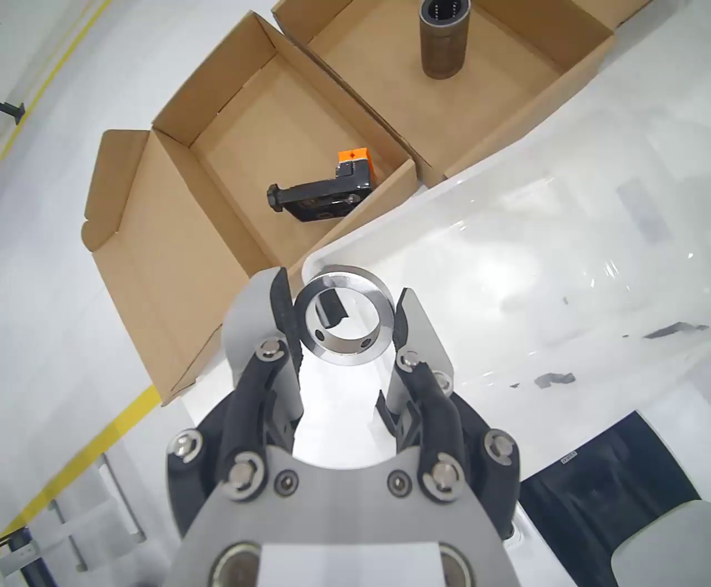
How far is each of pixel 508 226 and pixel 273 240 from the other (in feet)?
0.95

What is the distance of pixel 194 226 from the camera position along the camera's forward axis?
338 mm

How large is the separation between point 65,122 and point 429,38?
7.526 feet

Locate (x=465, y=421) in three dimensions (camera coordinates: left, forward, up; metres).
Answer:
(-0.036, 0.079, -0.038)

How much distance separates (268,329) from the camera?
8.8 centimetres

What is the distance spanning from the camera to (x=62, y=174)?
144.2 centimetres

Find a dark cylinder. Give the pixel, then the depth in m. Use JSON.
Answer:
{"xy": [442, 39], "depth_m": 0.261}

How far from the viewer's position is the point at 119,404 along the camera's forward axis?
1.27m

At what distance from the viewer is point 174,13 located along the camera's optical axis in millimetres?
1259

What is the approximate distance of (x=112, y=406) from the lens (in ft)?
4.21

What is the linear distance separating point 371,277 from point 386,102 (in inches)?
12.20

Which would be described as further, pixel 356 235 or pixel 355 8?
pixel 355 8

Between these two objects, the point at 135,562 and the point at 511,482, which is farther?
the point at 135,562

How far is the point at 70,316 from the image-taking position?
1.38 meters

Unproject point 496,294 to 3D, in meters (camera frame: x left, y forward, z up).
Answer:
(-0.167, 0.289, -0.001)

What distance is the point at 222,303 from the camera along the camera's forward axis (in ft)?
1.09

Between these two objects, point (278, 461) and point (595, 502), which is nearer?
point (278, 461)

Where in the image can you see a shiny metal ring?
(339,351)

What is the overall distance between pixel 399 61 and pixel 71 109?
222.8 centimetres
